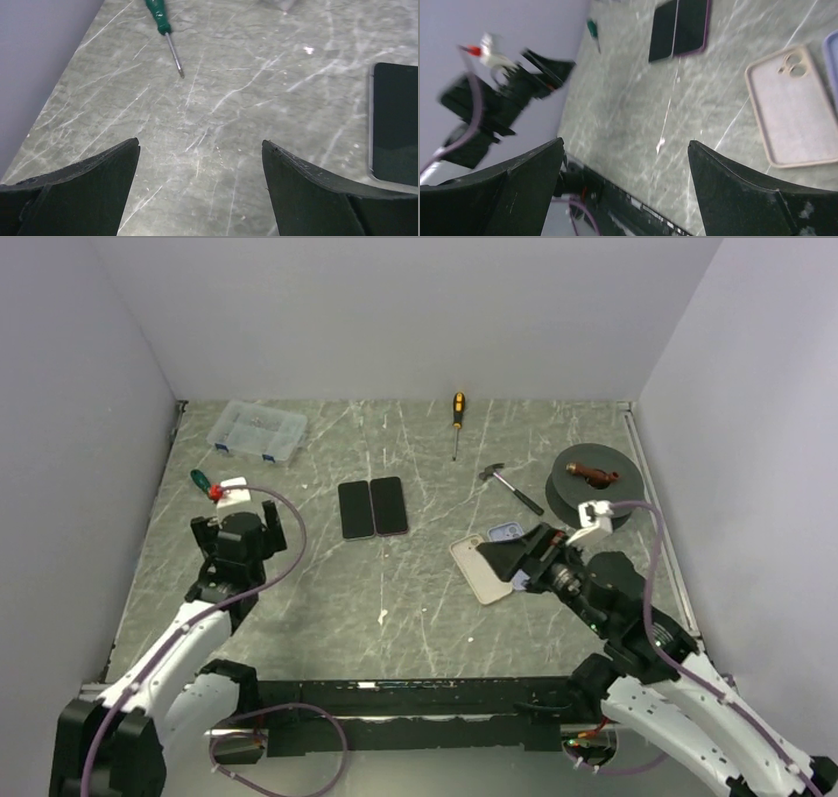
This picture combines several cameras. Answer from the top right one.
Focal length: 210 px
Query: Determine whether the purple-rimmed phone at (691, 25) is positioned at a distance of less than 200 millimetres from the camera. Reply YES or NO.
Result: NO
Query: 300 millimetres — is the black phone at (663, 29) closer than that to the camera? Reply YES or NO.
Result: NO
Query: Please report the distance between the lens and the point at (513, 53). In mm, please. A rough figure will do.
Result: 698 millimetres
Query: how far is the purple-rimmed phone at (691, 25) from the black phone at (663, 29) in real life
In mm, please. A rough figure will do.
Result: 75 millimetres
